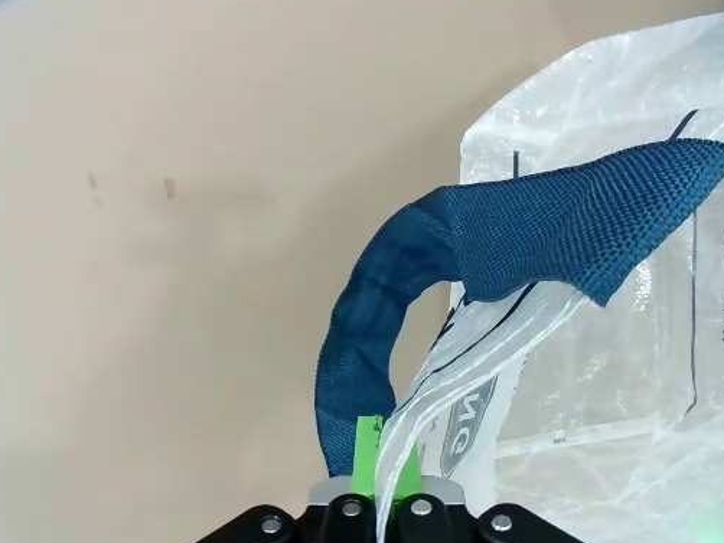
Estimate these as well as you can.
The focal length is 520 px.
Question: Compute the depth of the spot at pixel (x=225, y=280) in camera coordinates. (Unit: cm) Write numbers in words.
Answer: Thirty-one centimetres.

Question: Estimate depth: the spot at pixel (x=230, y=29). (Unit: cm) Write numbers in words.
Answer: Thirty centimetres.

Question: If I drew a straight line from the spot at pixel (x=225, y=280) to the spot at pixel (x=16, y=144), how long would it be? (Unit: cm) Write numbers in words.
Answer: Seventeen centimetres.

